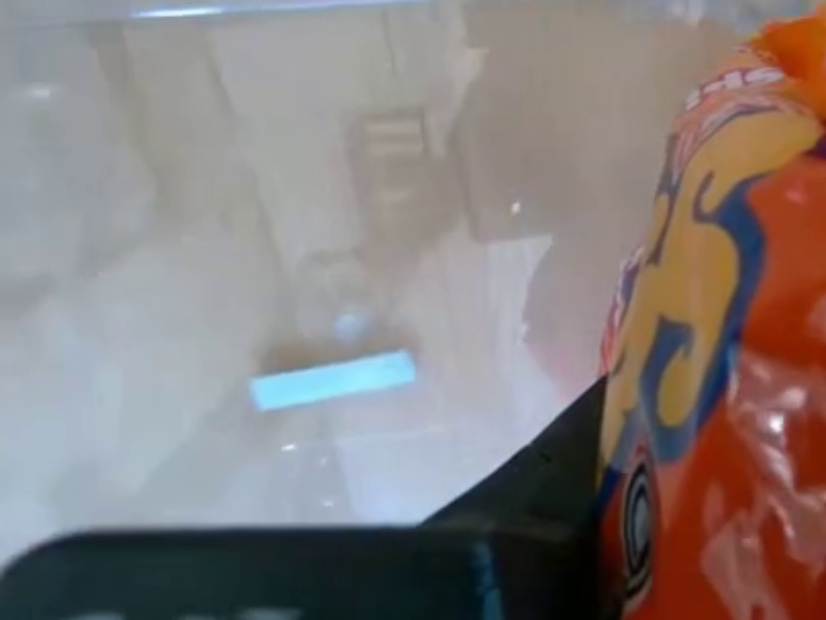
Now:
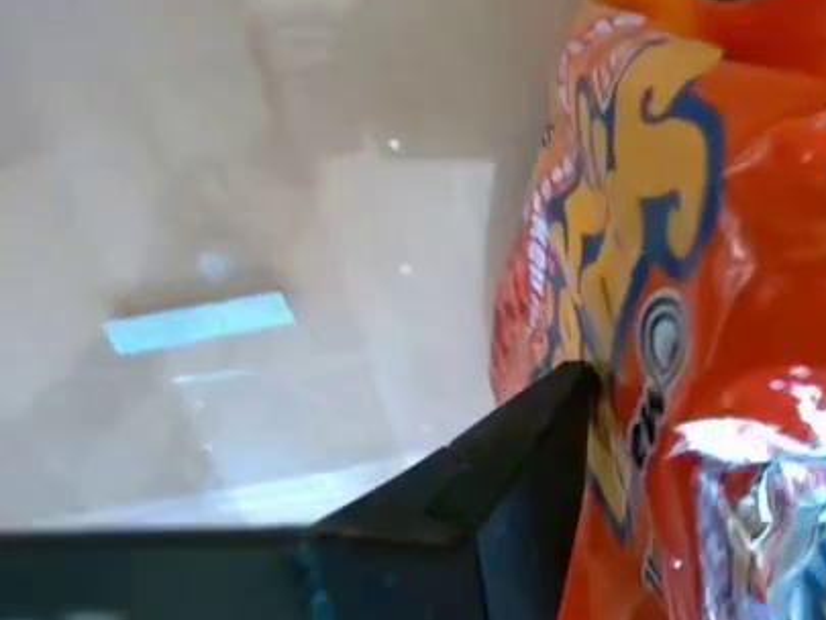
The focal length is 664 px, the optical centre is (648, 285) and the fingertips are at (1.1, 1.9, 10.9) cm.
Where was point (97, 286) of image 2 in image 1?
[245, 342]
